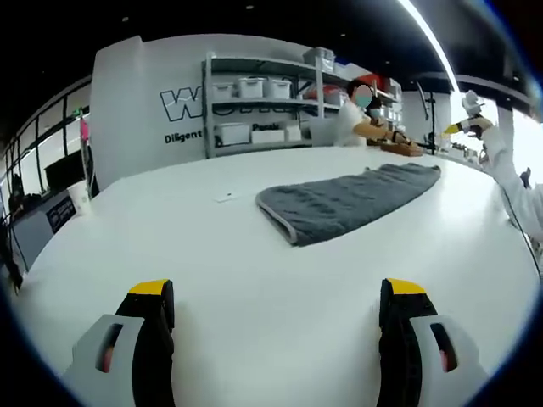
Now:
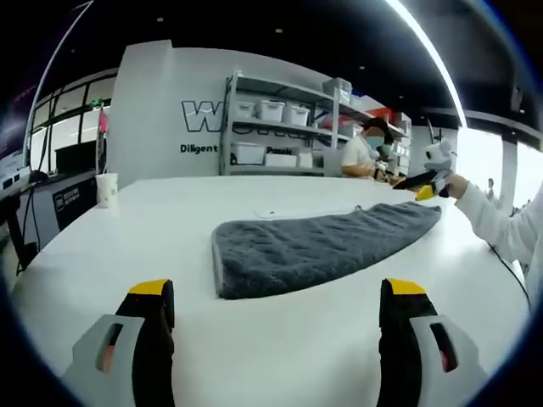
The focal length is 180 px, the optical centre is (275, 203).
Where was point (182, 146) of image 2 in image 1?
[166, 137]
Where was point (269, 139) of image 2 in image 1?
[253, 116]
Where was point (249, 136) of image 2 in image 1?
[231, 116]
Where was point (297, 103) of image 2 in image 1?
[279, 77]
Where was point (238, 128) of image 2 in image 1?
[220, 109]
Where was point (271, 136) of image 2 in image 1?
[255, 114]
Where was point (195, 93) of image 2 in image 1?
[172, 82]
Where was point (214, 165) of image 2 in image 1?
[200, 150]
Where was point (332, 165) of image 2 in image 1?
[320, 135]
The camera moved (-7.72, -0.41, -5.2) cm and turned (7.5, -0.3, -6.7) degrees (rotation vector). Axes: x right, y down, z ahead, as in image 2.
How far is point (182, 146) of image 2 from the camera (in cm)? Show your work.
Match in image 1: (166, 137)
Lens distortion: too large to triangulate
Depth by eye ≈ 214.7 cm
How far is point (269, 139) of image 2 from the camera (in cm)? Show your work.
Match in image 1: (253, 116)
Lens distortion: too large to triangulate
Depth by eye ≈ 268.5 cm
